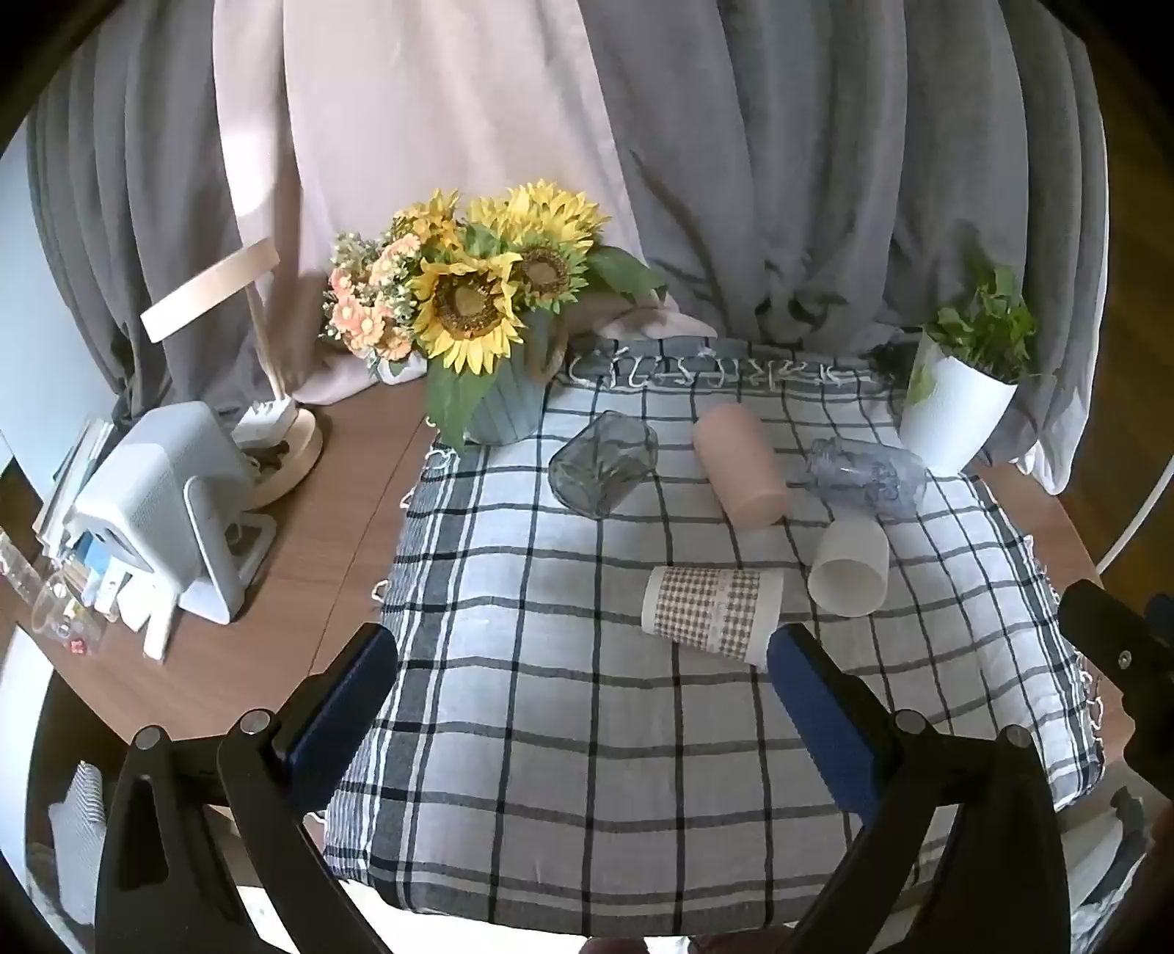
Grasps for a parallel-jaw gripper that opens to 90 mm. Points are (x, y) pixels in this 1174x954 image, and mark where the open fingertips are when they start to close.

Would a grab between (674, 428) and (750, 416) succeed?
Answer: No

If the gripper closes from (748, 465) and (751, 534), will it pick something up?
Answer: No

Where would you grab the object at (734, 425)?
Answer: [[703, 492], [787, 477]]

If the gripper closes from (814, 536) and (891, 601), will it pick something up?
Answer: Yes

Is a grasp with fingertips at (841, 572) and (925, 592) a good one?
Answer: No

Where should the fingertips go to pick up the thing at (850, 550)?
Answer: [[806, 542], [890, 578]]

